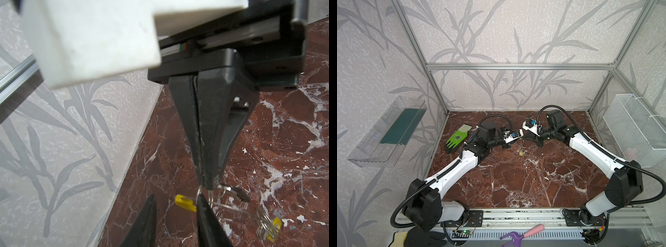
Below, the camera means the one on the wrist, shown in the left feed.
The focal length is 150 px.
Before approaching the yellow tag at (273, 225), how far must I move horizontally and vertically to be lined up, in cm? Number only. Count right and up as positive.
(16.5, -17.6)
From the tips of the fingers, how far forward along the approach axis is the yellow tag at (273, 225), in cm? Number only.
8.3
